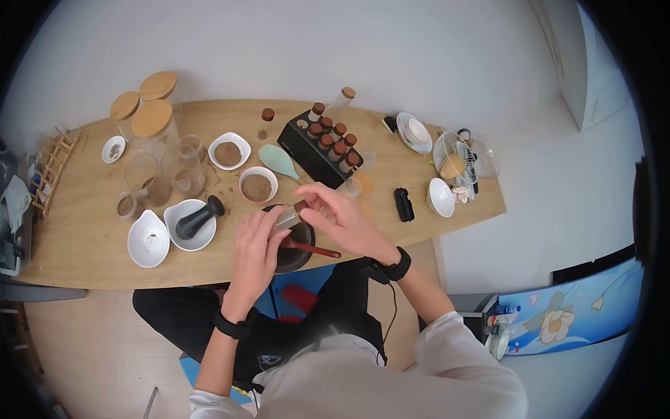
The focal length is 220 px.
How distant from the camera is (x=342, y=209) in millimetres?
316

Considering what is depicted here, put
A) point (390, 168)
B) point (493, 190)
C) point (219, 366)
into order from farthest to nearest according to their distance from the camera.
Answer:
point (493, 190), point (390, 168), point (219, 366)

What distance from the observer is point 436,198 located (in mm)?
711

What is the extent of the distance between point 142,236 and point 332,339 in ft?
1.616

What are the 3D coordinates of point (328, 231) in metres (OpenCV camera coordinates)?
(-0.009, 0.032, 0.310)

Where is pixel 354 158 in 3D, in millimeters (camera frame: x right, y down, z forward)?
(45, -119, 492)

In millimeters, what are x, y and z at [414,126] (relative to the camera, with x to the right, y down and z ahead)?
(313, -319, 756)

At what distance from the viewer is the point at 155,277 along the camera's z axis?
0.334 meters

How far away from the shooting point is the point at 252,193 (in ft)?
1.523

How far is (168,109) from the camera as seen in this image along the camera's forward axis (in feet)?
0.980

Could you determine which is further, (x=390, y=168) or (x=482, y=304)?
(x=482, y=304)

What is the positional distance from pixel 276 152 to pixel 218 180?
0.165 meters

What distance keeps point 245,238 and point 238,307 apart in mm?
108

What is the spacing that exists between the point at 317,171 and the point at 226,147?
0.792 feet

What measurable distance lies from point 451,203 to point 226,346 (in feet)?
2.606

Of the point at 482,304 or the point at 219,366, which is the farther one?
the point at 482,304

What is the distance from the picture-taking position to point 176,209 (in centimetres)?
37.1

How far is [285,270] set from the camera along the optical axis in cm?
41.0

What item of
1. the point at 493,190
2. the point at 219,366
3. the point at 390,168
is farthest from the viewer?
the point at 493,190

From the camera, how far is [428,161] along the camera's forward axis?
0.808 metres

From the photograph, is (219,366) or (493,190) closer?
(219,366)

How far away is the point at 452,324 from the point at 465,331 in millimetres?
28

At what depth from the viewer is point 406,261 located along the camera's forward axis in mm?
336
